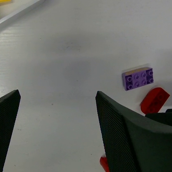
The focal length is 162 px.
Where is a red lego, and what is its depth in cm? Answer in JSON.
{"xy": [155, 99], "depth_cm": 32.8}
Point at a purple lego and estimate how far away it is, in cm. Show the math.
Position in the image: (138, 79)
Edge pixels: (123, 82), (152, 74)
Size in pixels = √((152 - 123)² + (82 - 74)²) = 30 px
True size ≈ 6.2 cm
Distance = focal length · true size / size in pixels = 162 · 6.2 / 30 = 33.5 cm
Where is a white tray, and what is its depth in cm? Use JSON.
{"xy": [15, 15], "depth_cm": 25.0}
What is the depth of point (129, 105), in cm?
34.1
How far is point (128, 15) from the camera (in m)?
0.298
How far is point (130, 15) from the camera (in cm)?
29.9
